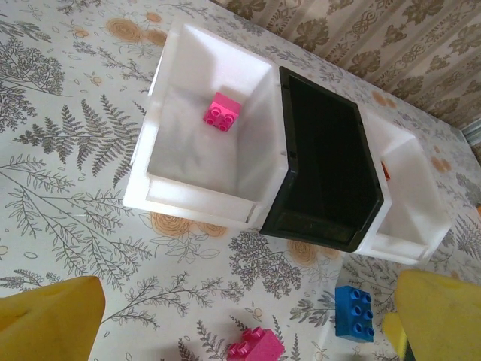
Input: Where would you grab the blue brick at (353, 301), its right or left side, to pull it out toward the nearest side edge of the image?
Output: Right
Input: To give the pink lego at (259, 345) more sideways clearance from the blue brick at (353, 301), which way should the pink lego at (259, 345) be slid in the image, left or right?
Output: Left
